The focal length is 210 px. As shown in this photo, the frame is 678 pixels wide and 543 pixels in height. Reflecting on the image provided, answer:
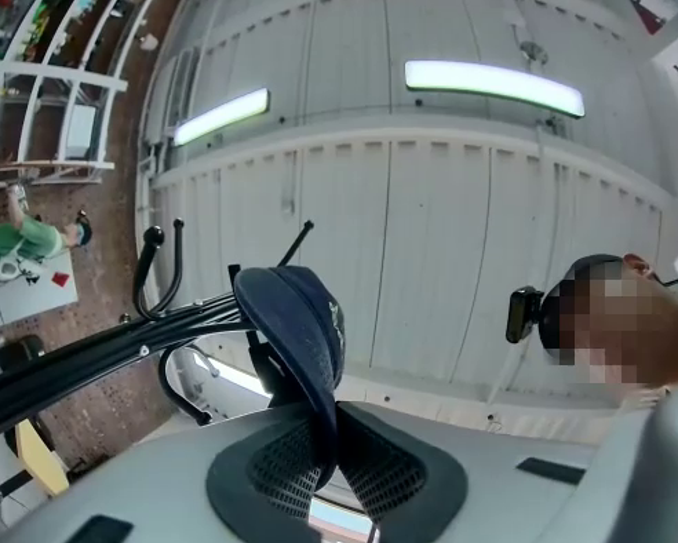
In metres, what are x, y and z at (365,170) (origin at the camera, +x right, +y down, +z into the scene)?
(0.203, -0.763, 1.520)

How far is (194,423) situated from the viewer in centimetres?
250.5

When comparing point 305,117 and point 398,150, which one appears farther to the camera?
point 305,117

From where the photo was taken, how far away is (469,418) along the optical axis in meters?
1.483

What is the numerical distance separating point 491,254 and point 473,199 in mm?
401

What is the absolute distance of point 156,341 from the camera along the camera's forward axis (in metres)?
0.190

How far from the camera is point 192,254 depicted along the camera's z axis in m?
2.300

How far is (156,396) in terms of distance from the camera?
230.3 cm

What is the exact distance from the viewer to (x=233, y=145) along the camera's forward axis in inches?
64.96

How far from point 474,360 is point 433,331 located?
1.439 feet

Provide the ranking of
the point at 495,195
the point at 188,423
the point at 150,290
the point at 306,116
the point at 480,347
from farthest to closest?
the point at 188,423 > the point at 150,290 > the point at 306,116 > the point at 480,347 > the point at 495,195

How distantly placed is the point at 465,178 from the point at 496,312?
3.232 ft

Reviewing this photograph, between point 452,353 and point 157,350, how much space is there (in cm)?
181.3

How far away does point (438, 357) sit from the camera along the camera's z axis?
60.20 inches

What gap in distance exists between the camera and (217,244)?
6.973 feet

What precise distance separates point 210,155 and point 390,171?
170.3 cm

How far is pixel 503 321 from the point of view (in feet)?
4.366

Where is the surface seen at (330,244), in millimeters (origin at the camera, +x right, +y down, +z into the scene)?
(-72, -220, 1700)

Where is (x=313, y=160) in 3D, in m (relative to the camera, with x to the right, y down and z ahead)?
(-0.199, -0.913, 1.633)

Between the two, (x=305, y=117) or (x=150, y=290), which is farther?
(x=150, y=290)

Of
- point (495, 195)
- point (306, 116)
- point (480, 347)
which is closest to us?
point (495, 195)

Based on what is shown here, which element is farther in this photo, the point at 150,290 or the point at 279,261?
the point at 150,290

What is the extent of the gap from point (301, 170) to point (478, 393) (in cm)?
234.9
